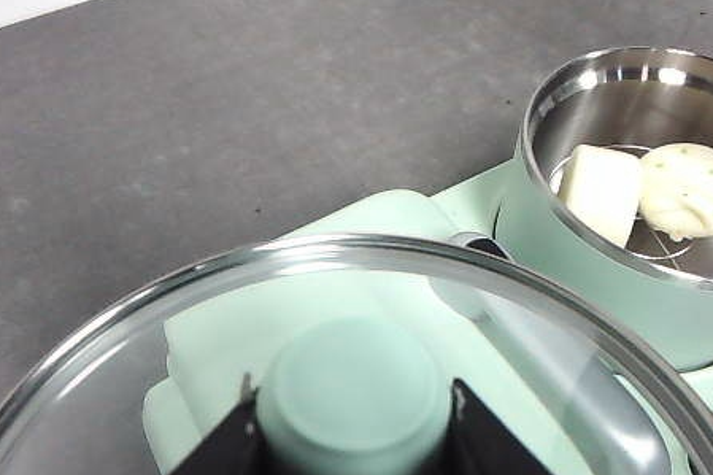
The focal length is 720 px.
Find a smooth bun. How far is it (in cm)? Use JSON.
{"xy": [601, 193], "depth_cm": 36.1}
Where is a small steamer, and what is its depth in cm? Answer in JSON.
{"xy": [678, 196], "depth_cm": 37.6}
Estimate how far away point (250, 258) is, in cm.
18.4
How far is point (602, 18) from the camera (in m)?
0.649
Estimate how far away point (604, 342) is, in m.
0.180
